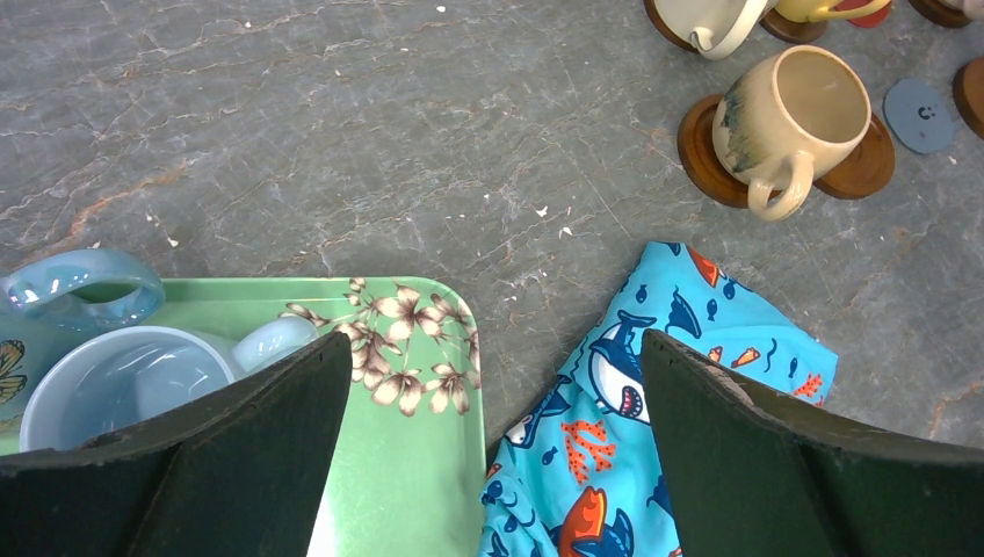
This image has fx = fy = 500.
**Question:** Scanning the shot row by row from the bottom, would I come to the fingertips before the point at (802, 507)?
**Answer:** no

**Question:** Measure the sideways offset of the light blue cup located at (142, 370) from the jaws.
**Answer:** left: 0.216 m

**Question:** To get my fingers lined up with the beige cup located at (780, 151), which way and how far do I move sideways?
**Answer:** right: 0.210 m

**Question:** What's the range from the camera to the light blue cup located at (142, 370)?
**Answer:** about 0.304 m

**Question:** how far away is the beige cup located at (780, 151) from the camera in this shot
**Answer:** about 0.366 m

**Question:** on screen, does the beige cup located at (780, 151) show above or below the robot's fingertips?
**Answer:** above

